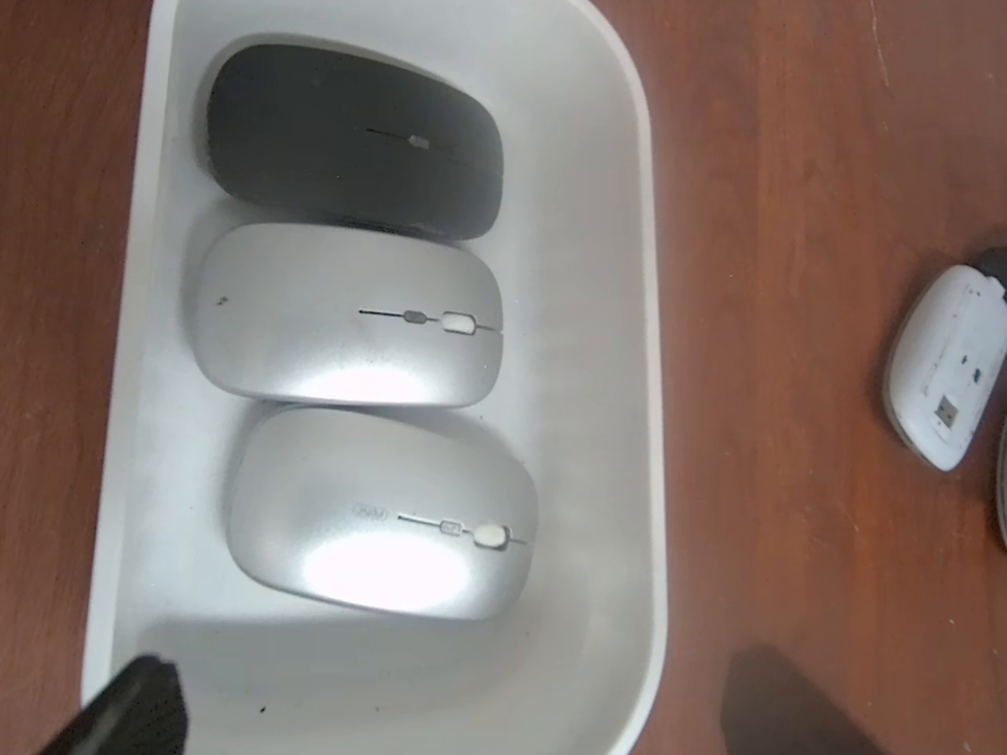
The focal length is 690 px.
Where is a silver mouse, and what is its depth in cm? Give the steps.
Location: (376, 512)
Edge pixels: (232, 482), (531, 547)
Size in the image = sqrt((531 - 232)^2 + (547 - 482)^2) = 306 px
Actual size ≈ 10.6 cm
Depth = focal length * actual size / size in the image = 690 * 10.6 / 306 = 23.9 cm
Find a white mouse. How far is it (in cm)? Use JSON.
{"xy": [946, 357], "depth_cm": 36.1}
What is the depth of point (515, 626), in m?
0.257
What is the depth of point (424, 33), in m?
0.259
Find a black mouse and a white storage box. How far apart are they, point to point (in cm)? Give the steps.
Black mouse: pixel (348, 138), depth ≈ 23.9 cm
White storage box: pixel (383, 740), depth ≈ 21.6 cm
Gap in the image plane ≈ 18.0 cm
Depth gap = 23.9 - 21.6 = 2.3 cm
Distance = sqrt(gap in the image plane^2 + depth gap^2) = sqrt(18.0^2 + 2.3^2) = 18.1 cm
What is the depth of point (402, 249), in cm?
24.3
